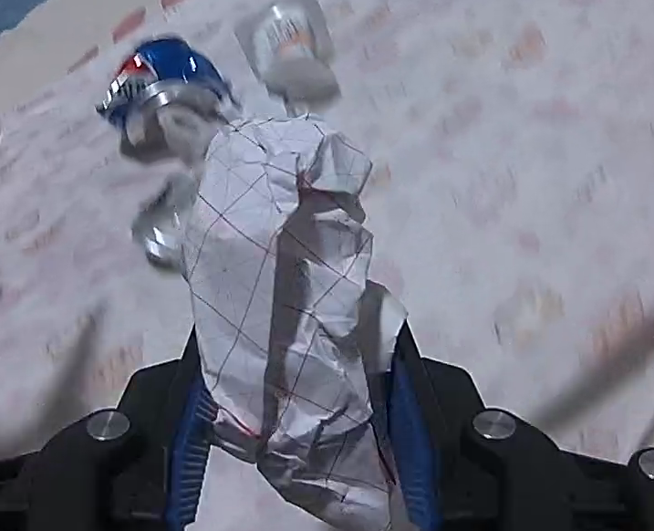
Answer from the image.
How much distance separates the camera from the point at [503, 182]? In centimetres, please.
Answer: I'd estimate 25.6 cm.
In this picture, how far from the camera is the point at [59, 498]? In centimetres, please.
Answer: I'd say 6.5 cm.
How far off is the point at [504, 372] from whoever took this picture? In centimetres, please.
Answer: Estimated at 20.6 cm.
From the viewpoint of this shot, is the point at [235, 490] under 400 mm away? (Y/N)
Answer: Y.
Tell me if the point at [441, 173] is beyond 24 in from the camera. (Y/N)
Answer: N.
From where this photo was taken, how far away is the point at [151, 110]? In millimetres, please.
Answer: I'd estimate 346 mm.
